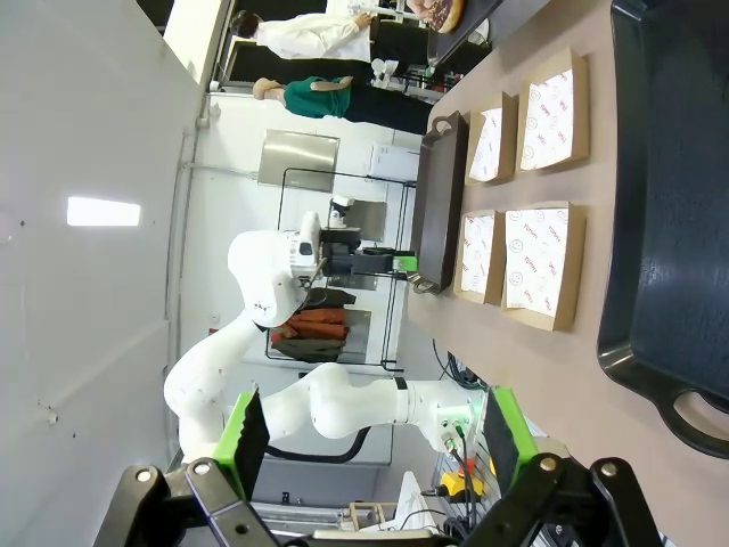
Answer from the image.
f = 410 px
Which is nearer to the camera, would you say: the spot at pixel x=166, y=139 or the black tray near x=672, y=228?
the black tray near x=672, y=228
The spot at pixel x=83, y=258 or the spot at pixel x=554, y=490, which one's closer?
the spot at pixel x=554, y=490
Checking: how far is the spot at pixel x=227, y=292 from my camera right now?
4.12 m
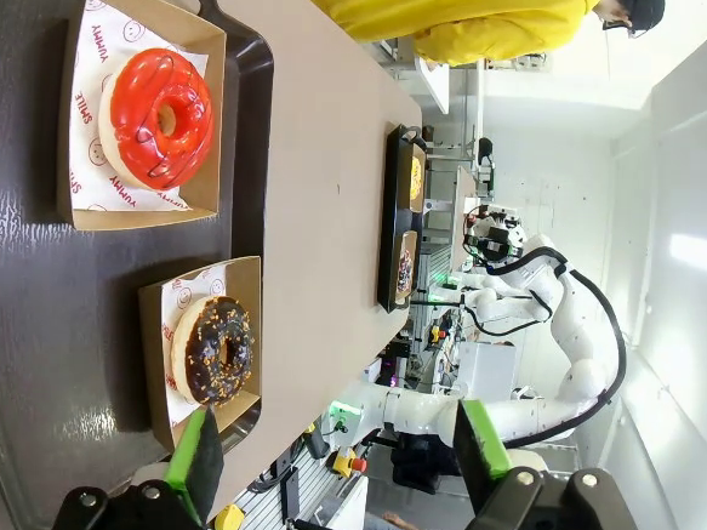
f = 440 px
Which is nearer to the camera, would you say: the chocolate donut near x=214, y=348 or the red donut near x=160, y=117?
the red donut
The spot at pixel x=240, y=255 or the spot at pixel x=685, y=215, which one's closer?
the spot at pixel x=240, y=255
Checking: how far is the spot at pixel x=661, y=402 from my camera right now?
2.69 m
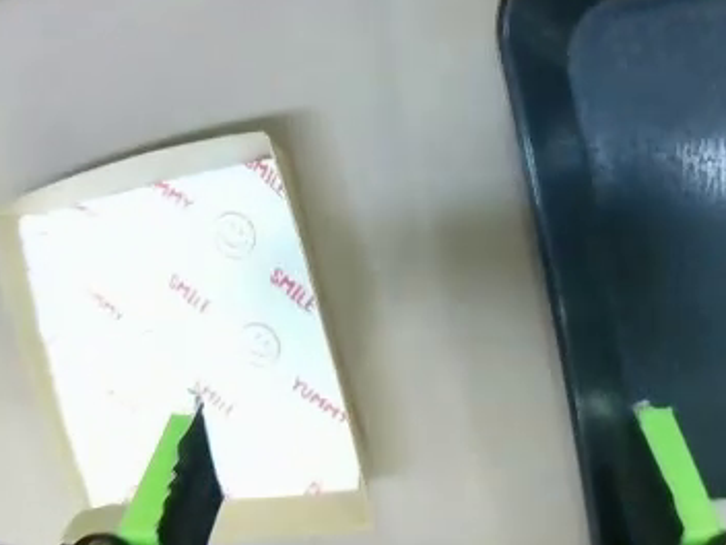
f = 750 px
Which is nearer to the camera, would you say: the spot at pixel x=42, y=486 or the spot at pixel x=460, y=345?
the spot at pixel x=460, y=345
The empty box near x=186, y=329 or the spot at pixel x=374, y=102, which one's closer?
the spot at pixel x=374, y=102
Checking: how far is the spot at pixel x=100, y=54 from my camera right now?
0.28 m
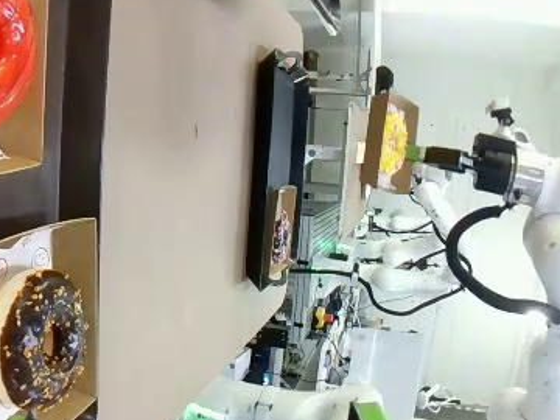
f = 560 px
Which is nearer to the camera, would you say: the chocolate donut near x=31, y=336 or the spot at pixel x=402, y=402?
the chocolate donut near x=31, y=336
The spot at pixel x=175, y=395 or the spot at pixel x=154, y=35, which one's closer?
the spot at pixel x=154, y=35
Checking: how far is the spot at pixel x=327, y=154 from my camera right now?
3.60 m
